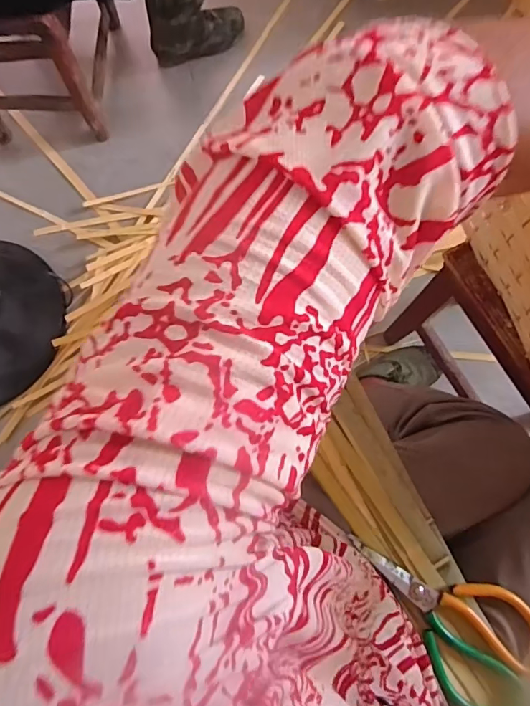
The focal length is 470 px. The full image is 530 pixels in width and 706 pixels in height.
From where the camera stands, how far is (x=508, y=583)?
0.444 metres

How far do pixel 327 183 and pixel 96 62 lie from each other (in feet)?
4.042

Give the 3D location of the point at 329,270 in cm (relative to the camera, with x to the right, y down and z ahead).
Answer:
(2.1, -2.6, 14.7)

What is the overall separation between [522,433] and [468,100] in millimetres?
455

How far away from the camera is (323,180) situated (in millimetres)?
142

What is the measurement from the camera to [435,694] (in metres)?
0.388

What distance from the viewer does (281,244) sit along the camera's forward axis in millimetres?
141

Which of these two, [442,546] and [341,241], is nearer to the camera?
[341,241]

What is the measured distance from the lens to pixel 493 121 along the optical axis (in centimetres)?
14.8

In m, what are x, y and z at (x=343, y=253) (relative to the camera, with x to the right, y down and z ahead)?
(0.025, -0.032, 0.149)

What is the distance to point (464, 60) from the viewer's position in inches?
5.72

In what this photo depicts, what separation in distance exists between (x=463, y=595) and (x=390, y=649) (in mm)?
107

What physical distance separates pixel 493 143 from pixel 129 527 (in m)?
0.161

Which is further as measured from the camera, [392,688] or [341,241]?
[392,688]

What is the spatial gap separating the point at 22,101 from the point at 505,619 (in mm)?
1286

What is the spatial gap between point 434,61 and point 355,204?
52 millimetres

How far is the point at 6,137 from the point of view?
3.617 ft

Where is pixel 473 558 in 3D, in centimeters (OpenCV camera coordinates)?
(20.7, 20.3, 46.3)

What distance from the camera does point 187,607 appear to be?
0.402 ft

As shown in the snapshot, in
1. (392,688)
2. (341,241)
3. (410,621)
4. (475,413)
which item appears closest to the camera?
(341,241)

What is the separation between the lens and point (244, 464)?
13.3 cm

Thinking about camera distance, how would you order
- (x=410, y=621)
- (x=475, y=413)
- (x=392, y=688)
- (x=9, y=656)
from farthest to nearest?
(x=475, y=413)
(x=410, y=621)
(x=392, y=688)
(x=9, y=656)

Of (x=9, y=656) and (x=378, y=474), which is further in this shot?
(x=378, y=474)
